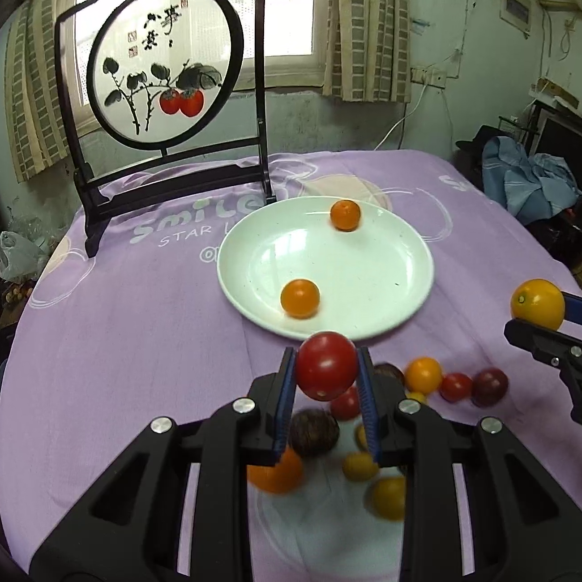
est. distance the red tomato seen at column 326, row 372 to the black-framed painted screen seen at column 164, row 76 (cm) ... 44.7
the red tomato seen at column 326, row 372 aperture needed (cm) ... 2.5
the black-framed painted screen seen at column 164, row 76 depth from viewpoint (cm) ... 26.7
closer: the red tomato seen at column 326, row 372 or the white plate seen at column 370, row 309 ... red tomato
